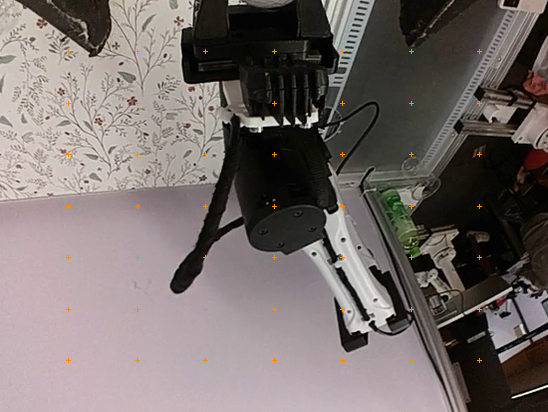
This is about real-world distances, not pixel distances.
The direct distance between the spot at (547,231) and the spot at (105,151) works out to 2741 mm.
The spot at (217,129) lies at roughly 630 mm from the camera.
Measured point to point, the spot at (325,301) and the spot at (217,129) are 412 mm apart.
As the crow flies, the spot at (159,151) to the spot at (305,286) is 407 mm.
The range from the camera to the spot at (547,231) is 1961 mm.
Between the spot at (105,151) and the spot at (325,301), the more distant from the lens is the spot at (325,301).
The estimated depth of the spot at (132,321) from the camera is 586 mm.
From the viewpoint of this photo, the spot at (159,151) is 636 mm away.
